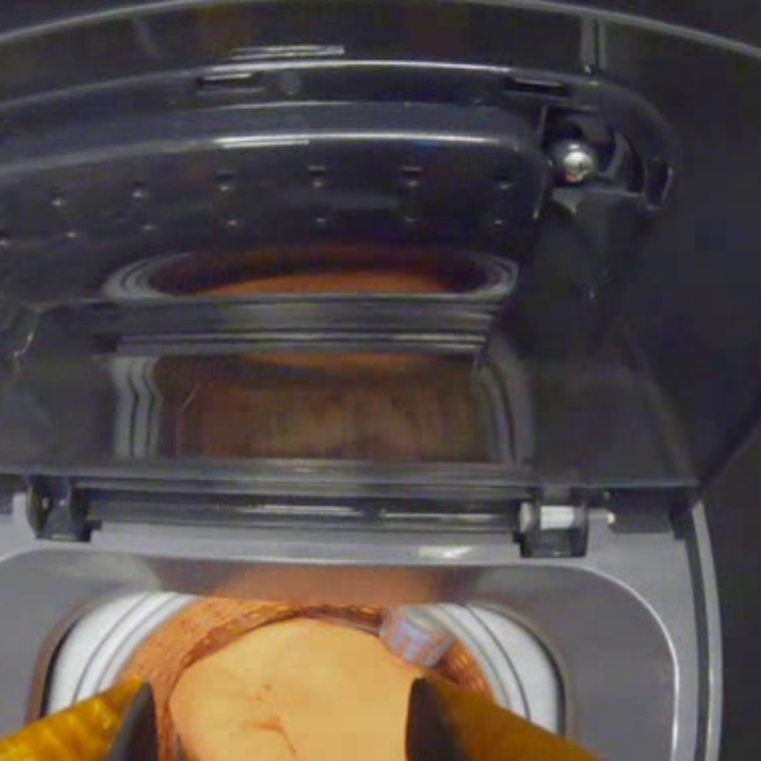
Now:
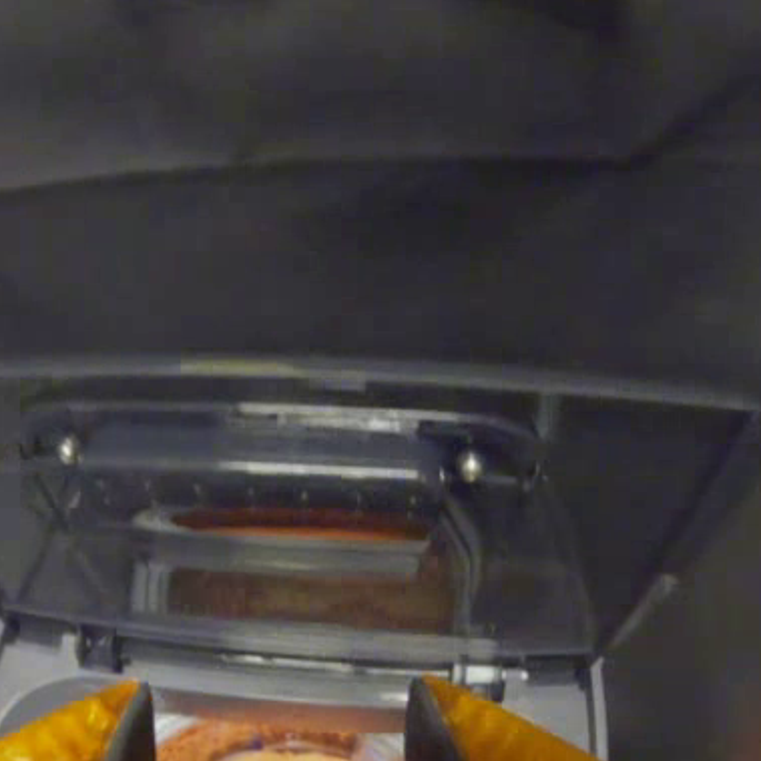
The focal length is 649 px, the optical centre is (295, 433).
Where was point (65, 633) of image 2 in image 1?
[15, 493]
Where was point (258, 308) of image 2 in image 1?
hidden
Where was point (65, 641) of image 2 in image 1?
[16, 504]
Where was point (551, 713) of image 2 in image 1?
[644, 573]
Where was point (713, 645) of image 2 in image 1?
out of view
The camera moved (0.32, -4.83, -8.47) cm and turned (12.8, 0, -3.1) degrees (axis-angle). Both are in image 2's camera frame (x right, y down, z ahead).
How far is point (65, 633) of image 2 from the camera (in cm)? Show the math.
In image 1: (15, 493)
Lens distortion: too large to triangulate
Depth ≈ 33.3 cm
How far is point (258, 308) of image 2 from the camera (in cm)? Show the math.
In image 1: hidden, so can't triangulate
Depth ≈ 56.0 cm
